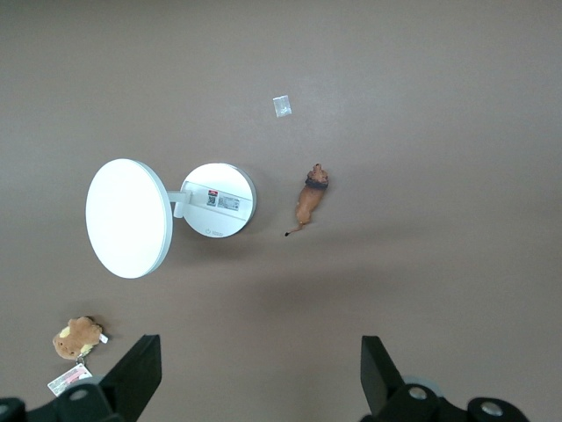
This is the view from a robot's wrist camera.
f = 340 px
Please report the distance between the lens and the spot at pixel (299, 147). Round it.
54 cm.
The spot at pixel (297, 326) closer than 40 cm to the lens? Answer yes or no.
No.
Which is farther away in this picture, the spot at pixel (493, 110) or the spot at pixel (277, 331)?
The spot at pixel (277, 331).
Does the spot at pixel (68, 347) lie beyond 24 cm of the camera? Answer yes or no.
Yes.
How far is it from the spot at pixel (297, 326) over to the spot at pixel (240, 140)? Round it.
33 cm.
Taking 28 cm as the threshold, is the spot at pixel (28, 57) beyond it from the camera? Answer yes or no.
Yes.
the depth at the spot at pixel (240, 140)? Round it.
55 cm.
